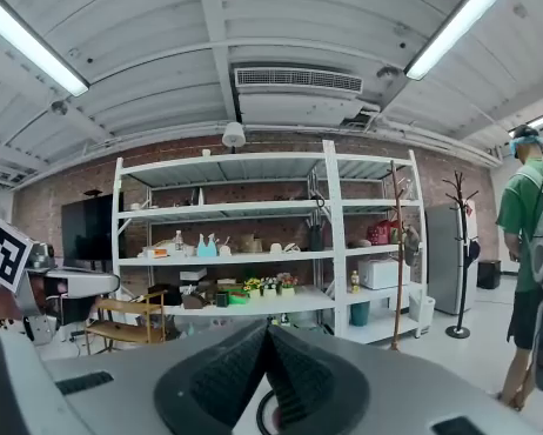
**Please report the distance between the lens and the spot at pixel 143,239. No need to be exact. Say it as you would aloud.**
one hundred ninety centimetres

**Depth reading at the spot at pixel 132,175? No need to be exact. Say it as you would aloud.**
one hundred forty-eight centimetres

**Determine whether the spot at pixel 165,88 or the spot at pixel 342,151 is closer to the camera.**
the spot at pixel 165,88

